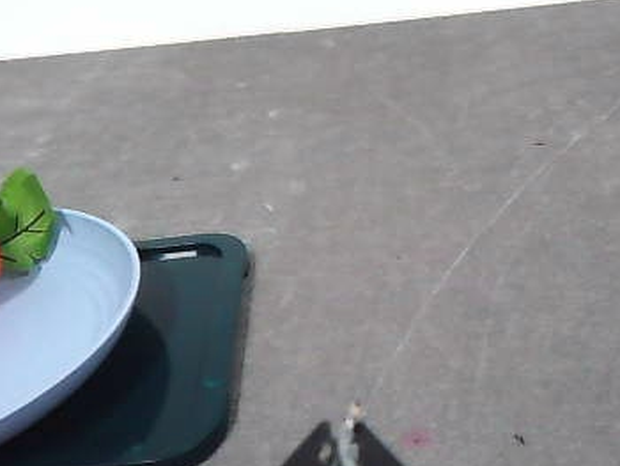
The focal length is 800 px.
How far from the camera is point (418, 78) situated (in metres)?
0.608

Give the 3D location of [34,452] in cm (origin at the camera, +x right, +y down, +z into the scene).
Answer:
(-10.3, 8.3, 30.0)

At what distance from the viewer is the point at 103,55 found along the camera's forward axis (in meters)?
0.756

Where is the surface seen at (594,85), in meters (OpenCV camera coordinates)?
(0.196, -0.101, 0.553)

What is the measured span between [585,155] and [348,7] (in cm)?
34.3

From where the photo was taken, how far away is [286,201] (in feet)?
1.521

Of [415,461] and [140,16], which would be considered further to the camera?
[140,16]

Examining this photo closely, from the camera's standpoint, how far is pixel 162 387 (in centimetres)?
32.5

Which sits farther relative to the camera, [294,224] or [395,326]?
[294,224]

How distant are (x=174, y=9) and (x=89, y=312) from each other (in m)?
0.454

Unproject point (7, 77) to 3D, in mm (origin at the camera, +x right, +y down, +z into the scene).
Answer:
(-265, -136, 729)

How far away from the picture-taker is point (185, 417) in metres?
0.305

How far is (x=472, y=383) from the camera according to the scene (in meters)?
0.309

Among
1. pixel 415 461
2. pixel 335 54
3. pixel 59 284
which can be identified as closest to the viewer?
pixel 415 461

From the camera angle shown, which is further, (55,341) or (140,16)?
(140,16)

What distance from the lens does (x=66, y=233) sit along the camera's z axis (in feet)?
1.343

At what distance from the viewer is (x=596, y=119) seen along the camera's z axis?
19.90 inches

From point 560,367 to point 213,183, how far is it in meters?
0.257

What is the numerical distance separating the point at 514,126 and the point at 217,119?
8.30 inches

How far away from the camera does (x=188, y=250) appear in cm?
41.8

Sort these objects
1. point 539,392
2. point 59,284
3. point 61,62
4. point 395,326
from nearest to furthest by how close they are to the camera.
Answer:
1. point 539,392
2. point 395,326
3. point 59,284
4. point 61,62

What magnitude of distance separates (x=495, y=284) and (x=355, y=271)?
0.068 metres

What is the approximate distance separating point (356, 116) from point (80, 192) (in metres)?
0.191
